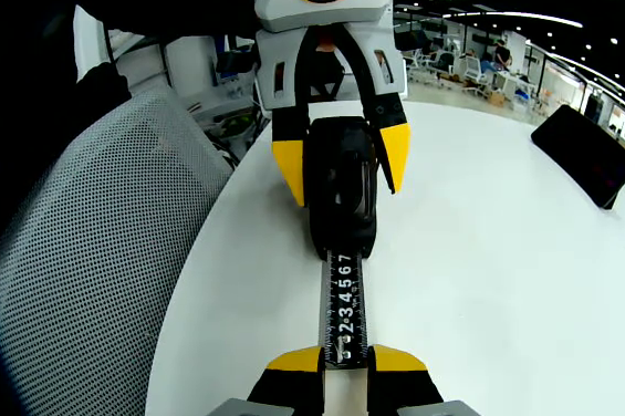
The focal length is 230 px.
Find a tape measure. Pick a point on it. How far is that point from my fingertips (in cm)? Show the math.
Where the fingertips would meet: at (353, 337), depth ≈ 12.5 cm
Tape measure: at (345, 315), depth ≈ 13.0 cm
Ahead = object depth − fingertip depth = 13.0 − 12.5 = 0.5 cm
Right of the fingertips ≈ -0.5 cm
Down from the fingertips ≈ -1.3 cm
Total distance = √(ahead² + right² + down²) = √(0.5² + (-0.5)² + (-1.3)²) = 1.5 cm
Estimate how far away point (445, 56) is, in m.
3.283
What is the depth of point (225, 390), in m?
0.106
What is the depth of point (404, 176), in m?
0.242
